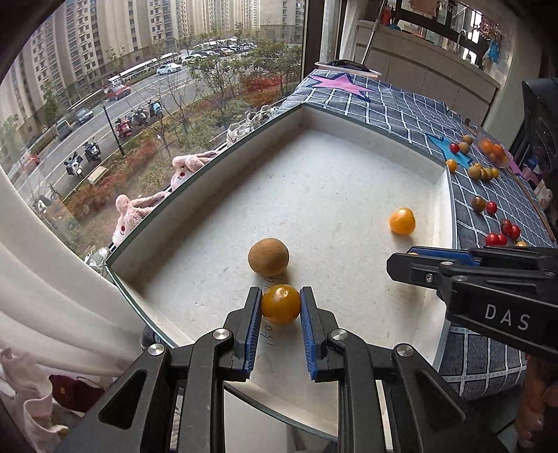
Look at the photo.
The brown fruit at pixel (268, 256) or the orange tomato at pixel (402, 220), farther from camera?
Answer:
The orange tomato.
Please tell me the depth of the white box lid at pixel (279, 191) as seen from the camera. (Unit: centimeters)
Answer:
18.8 centimeters.
Please tell me the depth of the surface at (317, 255) as seen from the camera. (Unit: centimeters)
Answer:
15.3 centimeters.
how far away is the surface at (376, 335) from the camera in this shot
(Unit: centimeters)
Answer:
12.2 centimeters.
Figure out the depth difference between the surface at (355, 278) and the closer surface at (293, 339)
(Unit: centimeters)
Answer:
2.4 centimeters.
the depth at the surface at (372, 252) in centimeters?
Answer:
15.7 centimeters.
From where this photo was taken, how far away is the surface at (168, 376) in centimeters?
Answer:
6.0 centimeters.
